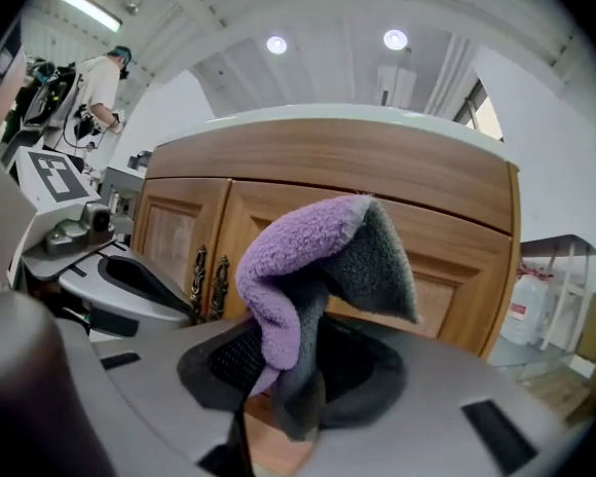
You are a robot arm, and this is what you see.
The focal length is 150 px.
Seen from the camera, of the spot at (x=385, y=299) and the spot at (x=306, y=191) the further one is the spot at (x=306, y=191).
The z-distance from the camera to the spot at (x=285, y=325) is 7.1 centimetres.
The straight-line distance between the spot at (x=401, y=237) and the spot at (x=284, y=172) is 11.0 centimetres.
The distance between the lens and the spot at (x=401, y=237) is 10.0 centimetres.
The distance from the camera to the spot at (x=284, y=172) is 13.2 centimetres.
